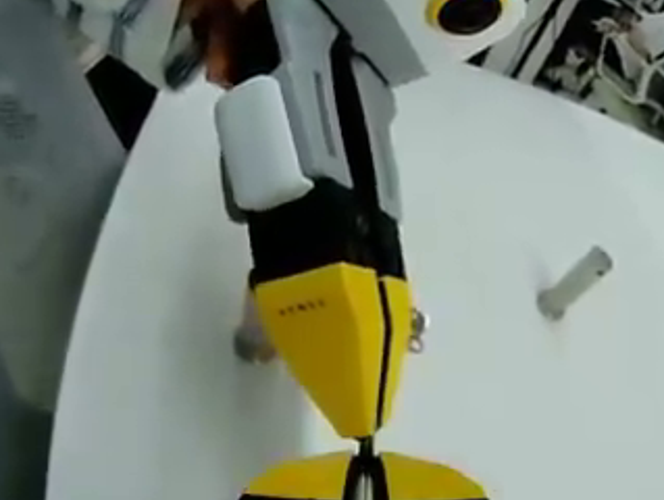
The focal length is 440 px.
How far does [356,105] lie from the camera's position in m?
0.148

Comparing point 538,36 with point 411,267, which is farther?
point 538,36

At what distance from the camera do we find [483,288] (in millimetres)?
296

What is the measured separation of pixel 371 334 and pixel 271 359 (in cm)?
13.1

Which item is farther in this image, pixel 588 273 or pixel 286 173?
pixel 588 273

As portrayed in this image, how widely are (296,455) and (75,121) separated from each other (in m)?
0.239

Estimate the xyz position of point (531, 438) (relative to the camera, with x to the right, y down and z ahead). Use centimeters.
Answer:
(12.1, 11.5, 23.2)

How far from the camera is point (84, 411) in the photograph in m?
0.184

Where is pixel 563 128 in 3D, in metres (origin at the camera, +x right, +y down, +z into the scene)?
(0.297, -0.160, 0.501)

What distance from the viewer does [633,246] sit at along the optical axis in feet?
1.270

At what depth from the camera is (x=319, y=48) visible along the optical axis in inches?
4.64

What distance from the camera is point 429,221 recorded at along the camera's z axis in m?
0.324

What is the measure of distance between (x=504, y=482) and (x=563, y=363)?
10.3cm

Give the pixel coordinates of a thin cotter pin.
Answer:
(363, 486)

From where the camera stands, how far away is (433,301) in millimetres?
278

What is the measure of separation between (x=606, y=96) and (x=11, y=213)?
9.363 ft

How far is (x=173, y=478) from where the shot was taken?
0.177m

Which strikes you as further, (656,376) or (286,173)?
(656,376)
